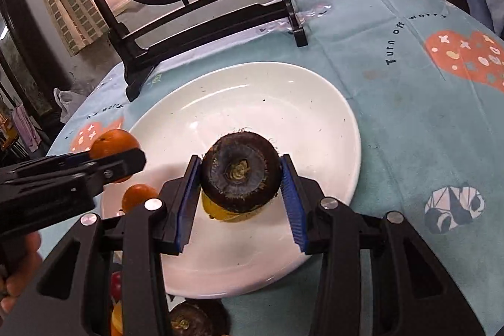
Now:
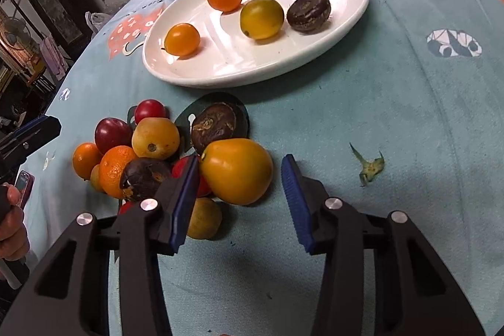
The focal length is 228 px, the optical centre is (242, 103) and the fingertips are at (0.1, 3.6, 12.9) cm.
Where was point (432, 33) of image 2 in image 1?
[431, 197]
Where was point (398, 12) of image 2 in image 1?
[392, 164]
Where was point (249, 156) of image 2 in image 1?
out of view
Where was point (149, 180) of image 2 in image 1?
out of view
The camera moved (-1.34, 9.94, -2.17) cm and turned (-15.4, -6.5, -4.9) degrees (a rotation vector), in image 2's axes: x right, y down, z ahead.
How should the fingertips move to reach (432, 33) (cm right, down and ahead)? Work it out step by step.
Same point in image 1: (431, 197)
Lens distortion: too large to triangulate
Depth by eye ≈ 12.4 cm
Right of the camera ≈ 14.7 cm
Down from the camera ≈ -5.4 cm
From the fingertips = (right, down, depth) - fingertips = (14.7, -5.4, 12.4) - (0.1, 3.6, 12.9) = (14.6, -9.0, -0.5) cm
Would the fingertips close on that exact spot? no
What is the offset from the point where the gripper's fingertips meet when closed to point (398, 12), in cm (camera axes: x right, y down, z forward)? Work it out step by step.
Same point in image 1: (392, 164)
Lens distortion: too large to triangulate
Depth by eye ≈ 15.4 cm
Right of the camera ≈ 13.7 cm
Down from the camera ≈ -8.0 cm
From the fingertips = (right, down, depth) - fingertips = (13.7, -8.0, 15.4) - (0.1, 3.6, 12.9) = (13.6, -11.6, 2.5) cm
Would the fingertips close on that exact spot? no
